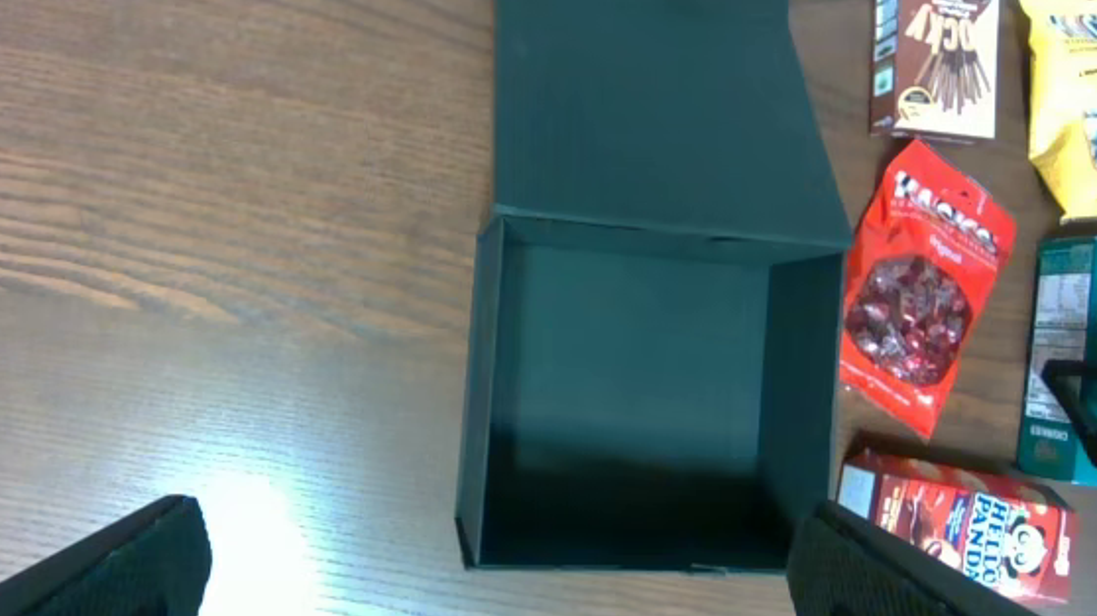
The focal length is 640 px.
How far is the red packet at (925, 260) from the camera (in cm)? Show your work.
Real span ~ 16.4 cm
Edge pixels: (867, 396), (963, 174)
Span in the image = sqrt((963 - 867)**2 + (396 - 174)**2) = 242 px
Distance = focal length * real span / span in the image = 640 * 16.4 / 242 = 43.4 cm
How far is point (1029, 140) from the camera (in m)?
0.452
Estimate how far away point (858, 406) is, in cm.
43.4
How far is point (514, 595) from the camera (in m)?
0.403
